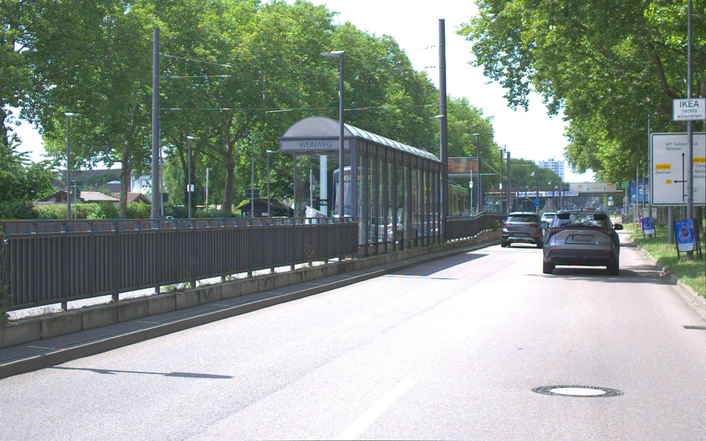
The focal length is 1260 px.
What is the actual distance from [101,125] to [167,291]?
6331 centimetres

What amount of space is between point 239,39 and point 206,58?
9.03 ft

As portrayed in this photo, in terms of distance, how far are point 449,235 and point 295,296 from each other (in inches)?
955

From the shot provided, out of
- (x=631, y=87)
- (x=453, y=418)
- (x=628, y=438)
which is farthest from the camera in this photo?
(x=631, y=87)

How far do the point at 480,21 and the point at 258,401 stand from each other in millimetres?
57594

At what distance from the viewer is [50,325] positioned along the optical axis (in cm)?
1244

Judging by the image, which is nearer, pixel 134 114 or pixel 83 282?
pixel 83 282

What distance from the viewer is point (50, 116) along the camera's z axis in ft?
206

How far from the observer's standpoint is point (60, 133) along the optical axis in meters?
70.1

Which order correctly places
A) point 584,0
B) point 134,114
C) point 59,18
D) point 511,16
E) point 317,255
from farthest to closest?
point 134,114 → point 59,18 → point 511,16 → point 584,0 → point 317,255

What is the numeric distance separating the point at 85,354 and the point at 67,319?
997 mm

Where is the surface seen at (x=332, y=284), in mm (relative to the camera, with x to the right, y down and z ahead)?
(-339, 1259, 23187)

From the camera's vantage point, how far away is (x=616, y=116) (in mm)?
68930

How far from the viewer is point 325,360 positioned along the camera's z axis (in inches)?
501

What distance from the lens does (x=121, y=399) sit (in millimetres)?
9918

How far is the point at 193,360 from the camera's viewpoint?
12.5m

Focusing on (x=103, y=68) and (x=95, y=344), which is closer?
(x=95, y=344)

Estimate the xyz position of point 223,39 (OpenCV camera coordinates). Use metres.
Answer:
(-7.84, -10.78, 77.43)

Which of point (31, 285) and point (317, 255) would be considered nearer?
point (31, 285)

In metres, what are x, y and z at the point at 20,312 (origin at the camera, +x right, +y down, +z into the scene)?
(-3.16, 0.92, 12.07)

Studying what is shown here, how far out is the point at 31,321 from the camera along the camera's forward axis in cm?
1235

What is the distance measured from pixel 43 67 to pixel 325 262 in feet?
157

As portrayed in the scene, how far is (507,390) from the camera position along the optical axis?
10870mm
